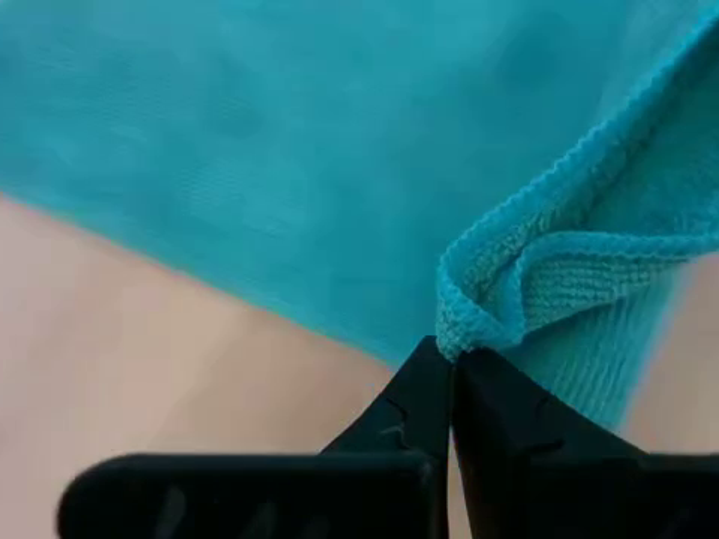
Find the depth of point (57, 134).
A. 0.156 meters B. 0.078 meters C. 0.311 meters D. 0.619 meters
A.
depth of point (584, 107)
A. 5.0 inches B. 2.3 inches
A.
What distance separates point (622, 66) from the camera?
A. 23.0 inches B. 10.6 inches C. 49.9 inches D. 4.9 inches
D.
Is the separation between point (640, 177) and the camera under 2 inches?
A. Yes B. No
B.
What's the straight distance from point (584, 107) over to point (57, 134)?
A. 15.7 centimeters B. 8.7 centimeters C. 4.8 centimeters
A.
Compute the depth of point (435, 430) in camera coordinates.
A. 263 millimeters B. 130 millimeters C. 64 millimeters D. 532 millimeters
C.
